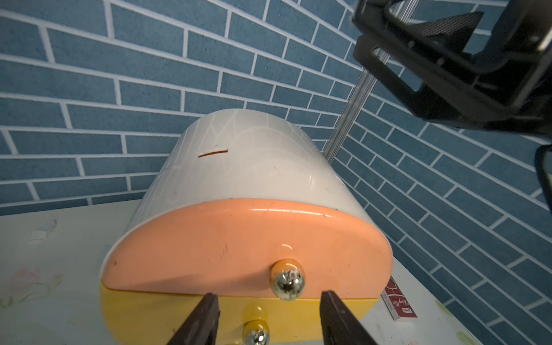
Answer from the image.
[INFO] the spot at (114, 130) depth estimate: 12 inches.
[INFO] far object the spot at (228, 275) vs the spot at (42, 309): The spot at (42, 309).
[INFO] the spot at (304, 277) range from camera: 5 inches.
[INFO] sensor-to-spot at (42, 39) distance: 9 inches.
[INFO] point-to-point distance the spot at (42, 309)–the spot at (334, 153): 29 inches.
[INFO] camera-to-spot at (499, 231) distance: 16 inches.
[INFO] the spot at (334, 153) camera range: 28 inches.
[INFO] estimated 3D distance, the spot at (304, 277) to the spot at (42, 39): 15 inches.
